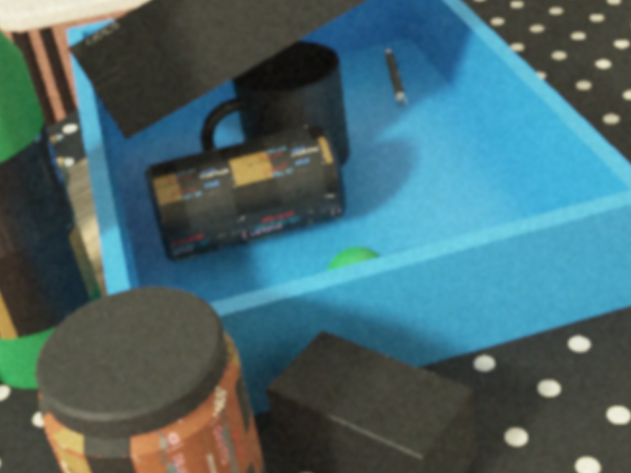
- foreground pick, the box at (236, 12) vs the jar at (155, 437): the jar
- the can at (246, 192) distance from viewpoint: 61.7 centimeters
- 3D dist the box at (236, 12) to the spot at pixel (238, 101): 9.6 centimeters
- the jar at (155, 437) / the can at (246, 192) distance: 24.7 centimeters
- range to the spot at pixel (246, 290): 62.1 centimeters
- lens-to-spot at pixel (330, 280) distance: 50.5 centimeters
- the spot at pixel (238, 101) distance from lens: 68.2 centimeters
- depth of the spot at pixel (494, 253): 52.0 centimeters
